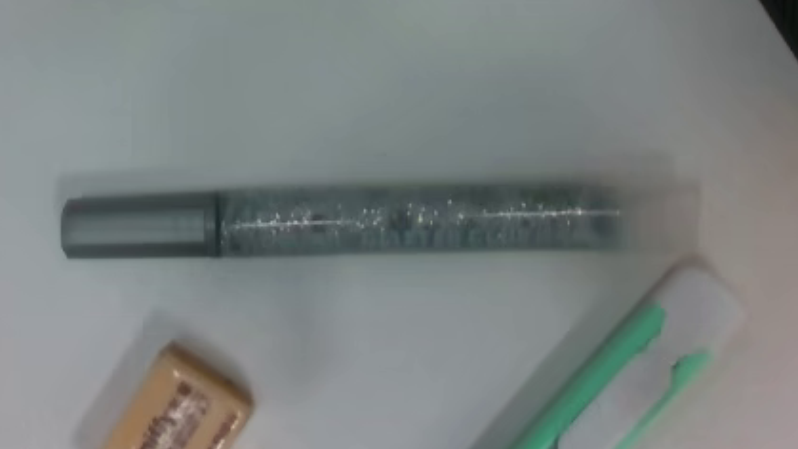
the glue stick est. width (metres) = 0.014
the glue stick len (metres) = 0.132
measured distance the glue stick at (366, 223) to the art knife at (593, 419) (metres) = 0.059
